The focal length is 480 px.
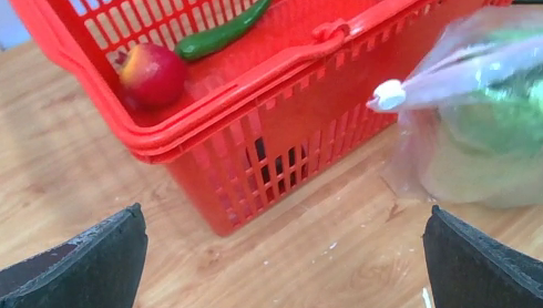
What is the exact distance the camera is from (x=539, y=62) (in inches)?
9.32

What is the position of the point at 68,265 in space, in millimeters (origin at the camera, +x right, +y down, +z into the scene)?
(-41, 23, 98)

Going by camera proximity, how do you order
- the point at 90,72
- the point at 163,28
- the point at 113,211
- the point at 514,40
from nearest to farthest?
the point at 514,40 → the point at 90,72 → the point at 113,211 → the point at 163,28

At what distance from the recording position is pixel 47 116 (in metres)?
0.60

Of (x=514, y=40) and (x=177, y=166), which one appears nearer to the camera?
(x=514, y=40)

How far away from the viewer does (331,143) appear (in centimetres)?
47.3

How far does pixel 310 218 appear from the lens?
0.50 meters

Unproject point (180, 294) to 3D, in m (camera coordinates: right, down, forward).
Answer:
(-0.089, 0.138, 0.470)

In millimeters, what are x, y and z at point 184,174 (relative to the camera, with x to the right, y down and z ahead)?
(-61, 15, 341)

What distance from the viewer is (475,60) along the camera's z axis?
0.800ft

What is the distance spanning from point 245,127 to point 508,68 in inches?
6.93

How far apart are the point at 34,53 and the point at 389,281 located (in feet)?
1.81

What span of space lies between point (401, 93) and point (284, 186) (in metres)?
0.24

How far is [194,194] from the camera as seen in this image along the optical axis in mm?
377

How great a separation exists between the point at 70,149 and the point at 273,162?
11.34 inches

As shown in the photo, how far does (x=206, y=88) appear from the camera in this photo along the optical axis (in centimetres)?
60.1

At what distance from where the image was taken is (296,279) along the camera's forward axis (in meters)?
0.47

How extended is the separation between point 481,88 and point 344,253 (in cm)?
27.8

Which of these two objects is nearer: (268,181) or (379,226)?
(268,181)

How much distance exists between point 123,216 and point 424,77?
7.30 inches

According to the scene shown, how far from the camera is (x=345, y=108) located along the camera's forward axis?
16.93 inches

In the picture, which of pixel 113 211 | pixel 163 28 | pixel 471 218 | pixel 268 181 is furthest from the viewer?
pixel 163 28

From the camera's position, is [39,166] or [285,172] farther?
[39,166]
